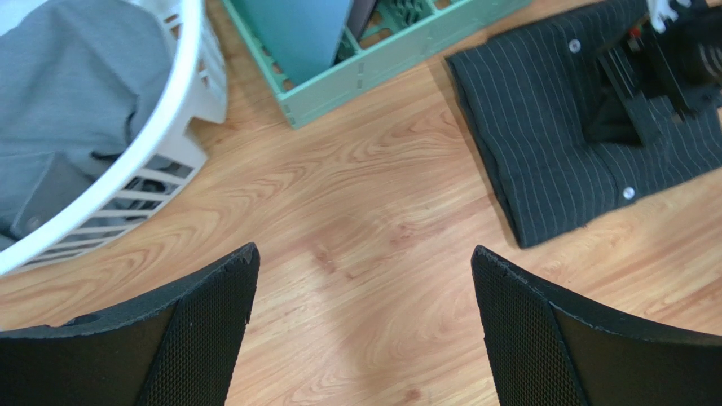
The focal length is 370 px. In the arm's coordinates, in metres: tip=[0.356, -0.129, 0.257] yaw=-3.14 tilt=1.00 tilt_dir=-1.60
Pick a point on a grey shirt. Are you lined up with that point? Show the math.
Grey shirt: pixel (68, 127)
Going straight down, the gripper lands at: (355, 252)
Error right in the picture ≈ -0.269 m
Error up in the picture ≈ 0.112 m
Picture right, in the arm's axes = (cos(yaw), sin(yaw)) = (cos(-3.14), sin(-3.14)) = (-1.000, -0.002)
Picture up, in the arm's axes = (-sin(yaw), cos(yaw)) = (0.002, -1.000)
Move = error right × picture right + error up × picture up = -0.269 × (-1.000, -0.002) + 0.112 × (0.002, -1.000) = (0.269, -0.111) m
New position = tip + move = (0.356, -0.129) + (0.269, -0.111) = (0.625, -0.240) m
Length of the move = √(0.269² + (-0.111)²) = 0.291 m
Lined up (within 0.02 m)? 0.291 ≥ 0.02, so no
